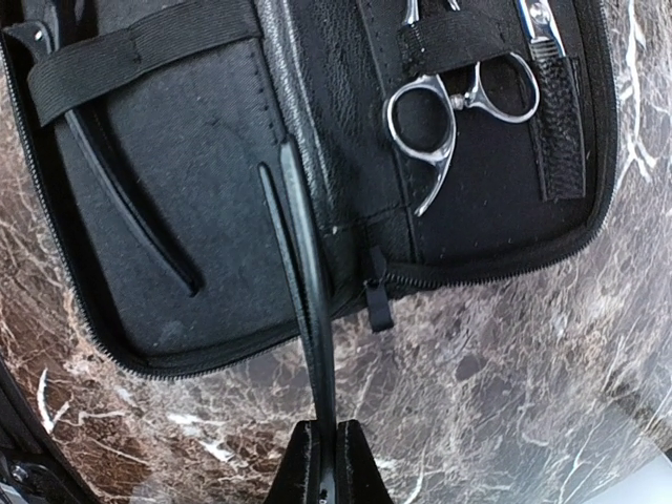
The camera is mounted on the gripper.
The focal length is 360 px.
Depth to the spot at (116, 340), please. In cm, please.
11.8 cm

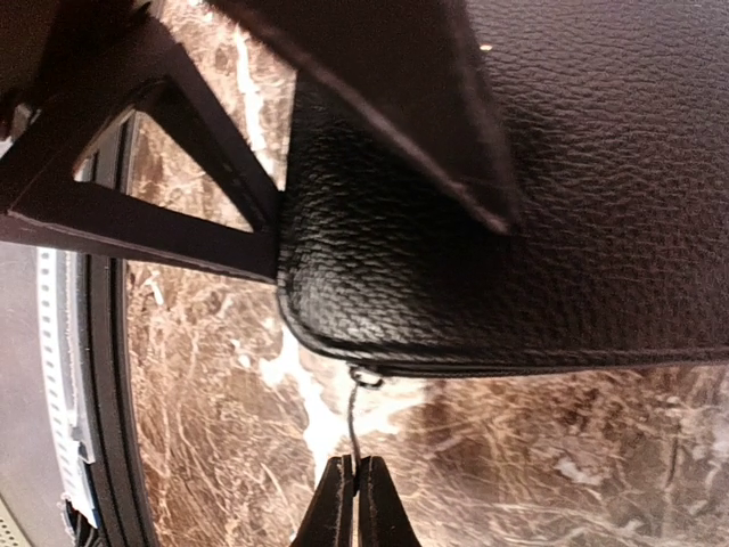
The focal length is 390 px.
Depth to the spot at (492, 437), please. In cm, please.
10.3 cm

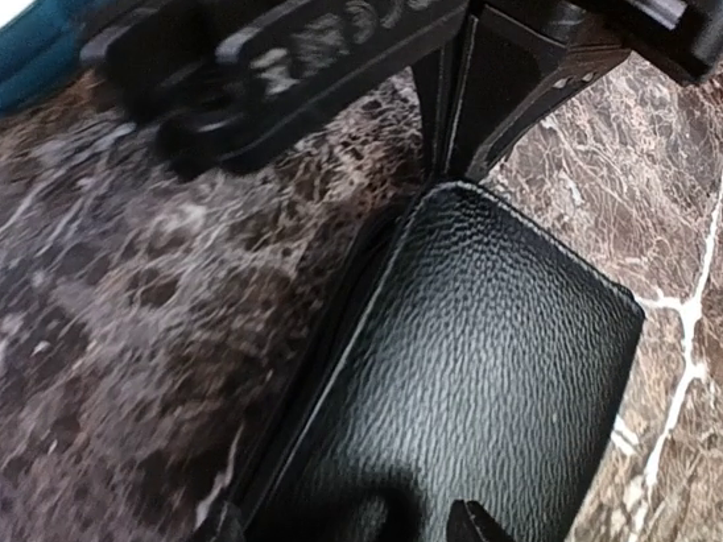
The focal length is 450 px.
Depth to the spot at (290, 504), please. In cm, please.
10.1 cm

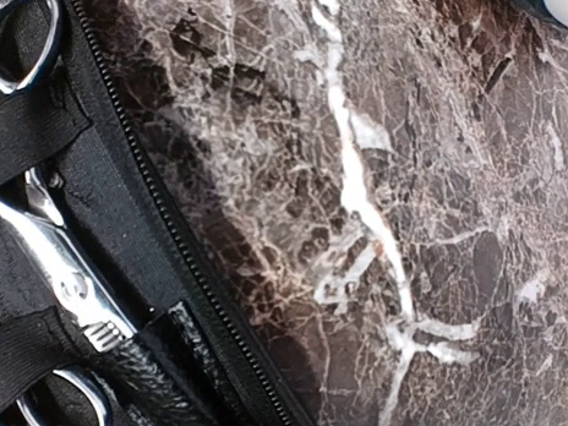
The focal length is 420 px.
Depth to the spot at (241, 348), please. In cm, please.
9.7 cm

